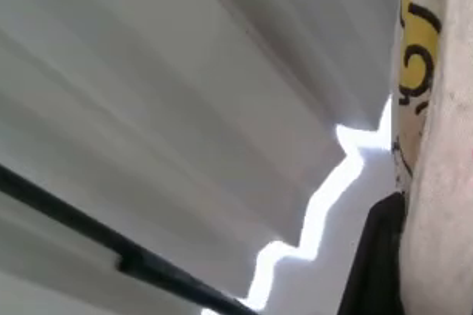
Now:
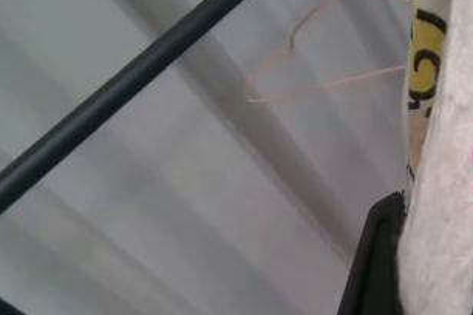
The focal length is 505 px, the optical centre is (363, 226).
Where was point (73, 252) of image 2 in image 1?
out of view
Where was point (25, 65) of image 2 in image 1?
out of view
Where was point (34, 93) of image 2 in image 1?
out of view
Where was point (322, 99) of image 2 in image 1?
out of view
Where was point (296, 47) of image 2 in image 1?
out of view
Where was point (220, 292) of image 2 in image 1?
[146, 107]
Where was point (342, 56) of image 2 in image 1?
out of view
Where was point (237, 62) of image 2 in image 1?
out of view
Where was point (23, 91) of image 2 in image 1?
out of view
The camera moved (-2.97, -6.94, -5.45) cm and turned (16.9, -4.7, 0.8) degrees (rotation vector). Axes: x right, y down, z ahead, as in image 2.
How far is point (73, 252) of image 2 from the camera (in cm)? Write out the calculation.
Same point in image 1: out of view, so can't triangulate
Estimated depth ~ 84.6 cm
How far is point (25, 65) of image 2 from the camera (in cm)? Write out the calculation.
Same point in image 1: out of view, so can't triangulate
Estimated depth ~ 71.8 cm
